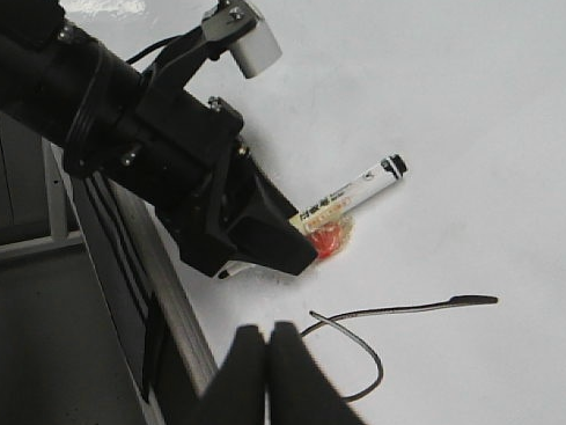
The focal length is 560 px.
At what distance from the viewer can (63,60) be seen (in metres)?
0.267

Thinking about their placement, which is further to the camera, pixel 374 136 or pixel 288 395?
pixel 374 136

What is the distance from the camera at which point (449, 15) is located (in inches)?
15.00

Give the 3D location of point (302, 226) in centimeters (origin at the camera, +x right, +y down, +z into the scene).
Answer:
(1.2, 0.9, 34.6)

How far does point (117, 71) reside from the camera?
0.279m

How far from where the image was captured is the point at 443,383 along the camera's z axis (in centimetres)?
30.4

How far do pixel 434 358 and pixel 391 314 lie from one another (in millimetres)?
34

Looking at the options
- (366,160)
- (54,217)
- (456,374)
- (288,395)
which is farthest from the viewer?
(54,217)

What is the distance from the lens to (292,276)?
0.368 meters

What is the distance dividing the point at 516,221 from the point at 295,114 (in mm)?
171

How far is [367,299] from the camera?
339mm

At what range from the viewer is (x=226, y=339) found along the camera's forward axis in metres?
0.371

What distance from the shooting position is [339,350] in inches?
13.25

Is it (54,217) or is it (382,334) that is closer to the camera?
(382,334)

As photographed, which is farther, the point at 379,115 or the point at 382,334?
the point at 379,115

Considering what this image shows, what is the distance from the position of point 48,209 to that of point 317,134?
1.114 m

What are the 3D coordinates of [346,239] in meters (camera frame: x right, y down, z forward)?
(0.040, 0.017, 0.355)

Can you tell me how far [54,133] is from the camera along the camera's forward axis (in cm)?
28.5

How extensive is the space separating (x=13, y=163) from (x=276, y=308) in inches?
41.84

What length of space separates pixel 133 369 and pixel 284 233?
1.679 ft

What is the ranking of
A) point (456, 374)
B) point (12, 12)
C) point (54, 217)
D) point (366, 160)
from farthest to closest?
point (54, 217), point (366, 160), point (456, 374), point (12, 12)

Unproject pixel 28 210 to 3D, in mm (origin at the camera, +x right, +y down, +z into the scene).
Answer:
(-600, -5, 1328)

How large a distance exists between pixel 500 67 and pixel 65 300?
1216 mm
